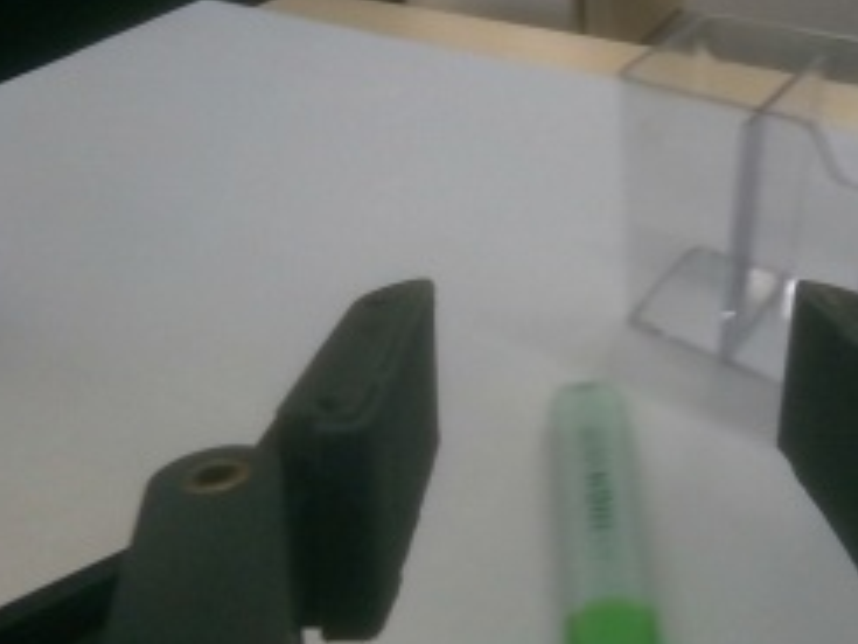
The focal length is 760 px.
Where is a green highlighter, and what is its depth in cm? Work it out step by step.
Location: (607, 572)
Endpoints: (562, 548), (642, 540)
Size in the image = sqrt((642 - 562)**2 + (548 - 540)**2) = 80 px
True size ~ 2.2 cm
Distance from the camera = focal length * true size / size in the image = 760 * 2.2 / 80 = 20.9 cm
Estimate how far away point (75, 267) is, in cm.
35.0
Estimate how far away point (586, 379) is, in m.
0.28
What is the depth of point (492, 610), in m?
0.21
